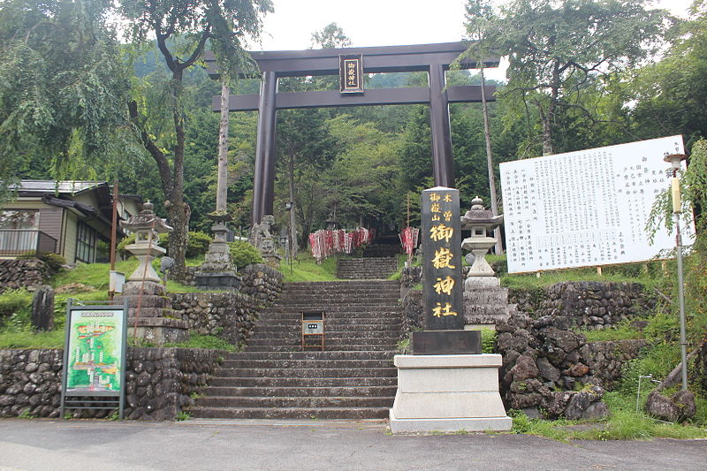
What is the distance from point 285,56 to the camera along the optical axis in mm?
19438

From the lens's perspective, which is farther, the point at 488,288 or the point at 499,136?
the point at 499,136

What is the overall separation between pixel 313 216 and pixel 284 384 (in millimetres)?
20562

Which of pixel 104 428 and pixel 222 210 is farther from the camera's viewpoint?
pixel 222 210

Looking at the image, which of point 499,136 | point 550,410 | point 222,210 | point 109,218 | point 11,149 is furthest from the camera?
point 499,136

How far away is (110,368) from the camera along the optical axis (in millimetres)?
8273

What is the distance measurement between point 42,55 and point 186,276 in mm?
6045

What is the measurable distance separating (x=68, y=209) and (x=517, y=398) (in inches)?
703

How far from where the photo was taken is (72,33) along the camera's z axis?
451 inches

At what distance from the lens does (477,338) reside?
24.2 feet

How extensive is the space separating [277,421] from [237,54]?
1008 centimetres

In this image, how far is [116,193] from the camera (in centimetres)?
1076

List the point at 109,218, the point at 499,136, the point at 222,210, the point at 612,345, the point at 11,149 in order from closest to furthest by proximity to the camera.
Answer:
1. the point at 612,345
2. the point at 11,149
3. the point at 222,210
4. the point at 109,218
5. the point at 499,136

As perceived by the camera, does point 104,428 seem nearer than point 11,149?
Yes

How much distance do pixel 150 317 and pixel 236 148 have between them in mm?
19879

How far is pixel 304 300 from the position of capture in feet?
48.5

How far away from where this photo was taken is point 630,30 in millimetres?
15680

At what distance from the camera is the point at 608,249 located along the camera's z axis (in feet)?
41.1

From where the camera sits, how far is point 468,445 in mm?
5906

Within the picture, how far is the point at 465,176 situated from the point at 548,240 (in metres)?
13.7

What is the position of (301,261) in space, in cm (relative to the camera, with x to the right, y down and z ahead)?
(-254, 126, 2603)

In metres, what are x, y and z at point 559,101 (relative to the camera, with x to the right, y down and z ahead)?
(7.19, -4.68, 18.44)

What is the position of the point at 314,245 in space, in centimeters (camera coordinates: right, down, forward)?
(-190, 47, 2559)
